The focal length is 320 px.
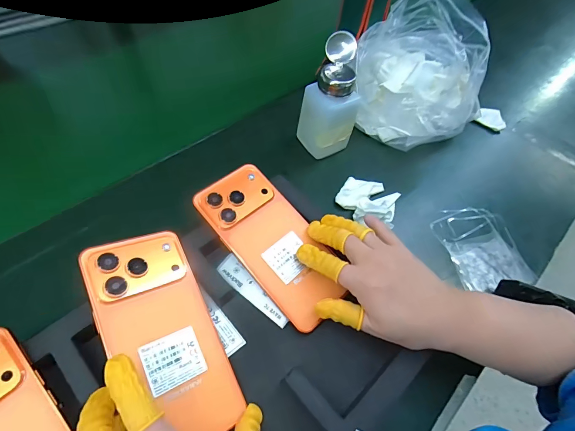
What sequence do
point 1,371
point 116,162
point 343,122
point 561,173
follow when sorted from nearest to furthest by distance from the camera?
point 1,371 → point 343,122 → point 561,173 → point 116,162

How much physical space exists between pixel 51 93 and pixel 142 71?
341 mm

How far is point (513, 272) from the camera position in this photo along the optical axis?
345mm

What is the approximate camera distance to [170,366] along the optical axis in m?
0.232

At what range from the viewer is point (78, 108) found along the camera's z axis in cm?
127.7

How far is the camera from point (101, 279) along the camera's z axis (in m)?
0.238

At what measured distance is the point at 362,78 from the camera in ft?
1.429

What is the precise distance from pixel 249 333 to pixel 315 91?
260mm

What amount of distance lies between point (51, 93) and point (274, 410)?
1.437 meters

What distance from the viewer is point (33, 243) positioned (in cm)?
31.0

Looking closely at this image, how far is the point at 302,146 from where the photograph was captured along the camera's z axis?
1.361 ft

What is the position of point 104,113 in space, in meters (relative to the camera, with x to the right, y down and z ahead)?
(-0.765, -0.425, 1.336)

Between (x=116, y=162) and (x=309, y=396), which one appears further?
(x=116, y=162)

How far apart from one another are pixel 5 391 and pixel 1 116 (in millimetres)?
653

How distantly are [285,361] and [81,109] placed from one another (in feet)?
4.638

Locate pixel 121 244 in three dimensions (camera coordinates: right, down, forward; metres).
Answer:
(-0.133, 0.023, 0.257)

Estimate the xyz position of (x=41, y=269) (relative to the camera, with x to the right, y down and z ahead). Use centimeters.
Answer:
(-22.8, 5.0, 29.7)

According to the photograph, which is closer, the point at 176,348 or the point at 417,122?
the point at 176,348

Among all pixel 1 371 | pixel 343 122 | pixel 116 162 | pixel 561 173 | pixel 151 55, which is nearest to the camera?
pixel 1 371

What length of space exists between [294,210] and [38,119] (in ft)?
2.203

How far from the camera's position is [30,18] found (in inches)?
22.25

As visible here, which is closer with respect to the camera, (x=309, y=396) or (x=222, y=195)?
(x=309, y=396)

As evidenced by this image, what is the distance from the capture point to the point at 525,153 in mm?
441
